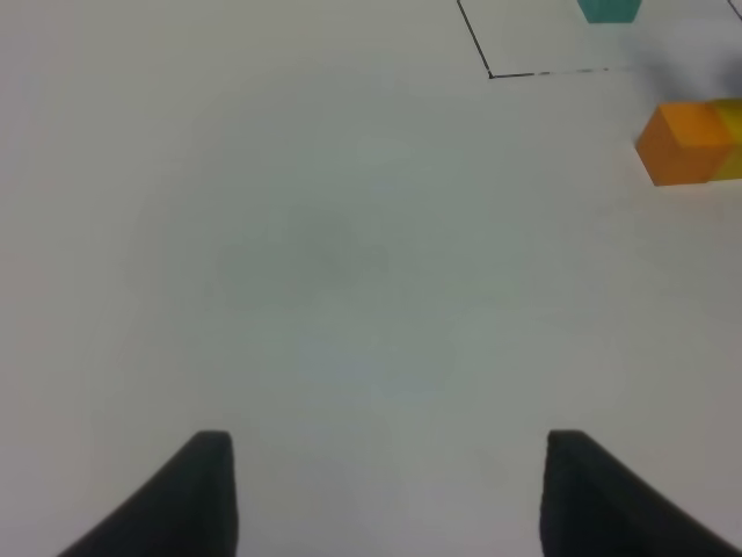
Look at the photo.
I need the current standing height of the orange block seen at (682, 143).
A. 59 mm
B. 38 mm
B
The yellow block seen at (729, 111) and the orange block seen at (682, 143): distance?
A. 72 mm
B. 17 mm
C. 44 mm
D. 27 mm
C
